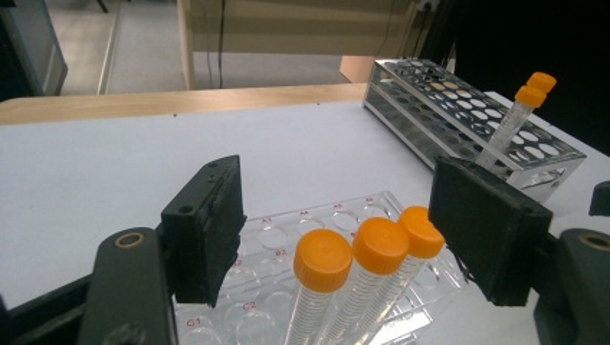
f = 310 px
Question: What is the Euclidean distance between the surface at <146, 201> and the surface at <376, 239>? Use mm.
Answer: About 226 millimeters.

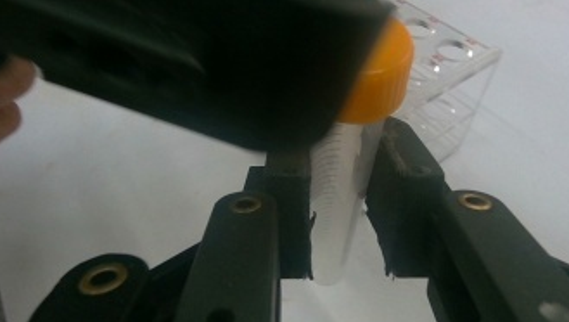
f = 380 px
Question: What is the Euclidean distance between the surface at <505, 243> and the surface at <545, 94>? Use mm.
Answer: About 254 millimeters.

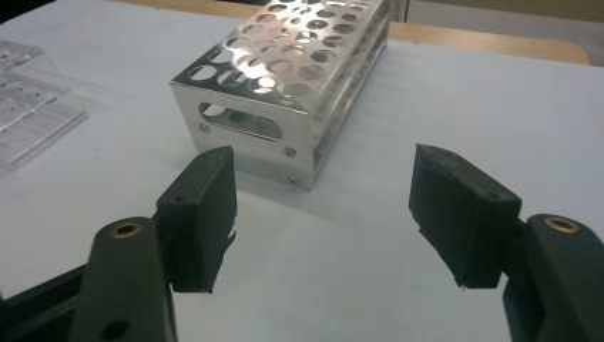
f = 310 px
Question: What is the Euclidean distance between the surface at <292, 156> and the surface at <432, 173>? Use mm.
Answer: About 128 millimeters.

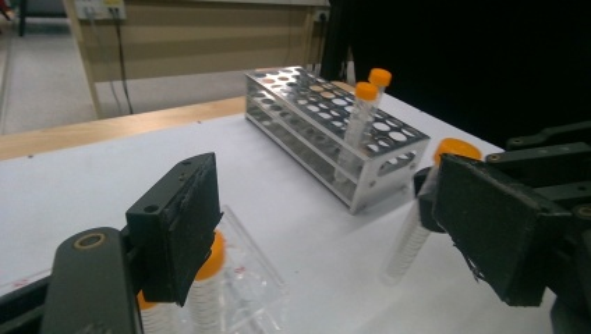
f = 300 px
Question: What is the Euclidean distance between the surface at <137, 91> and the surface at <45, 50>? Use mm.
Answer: About 1314 millimeters.

